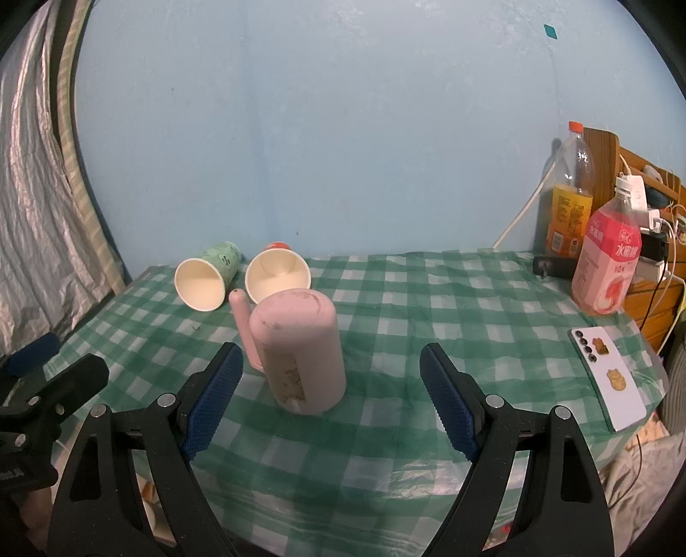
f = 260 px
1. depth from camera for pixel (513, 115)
Approximately 313 mm.
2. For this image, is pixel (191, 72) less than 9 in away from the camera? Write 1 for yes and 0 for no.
0
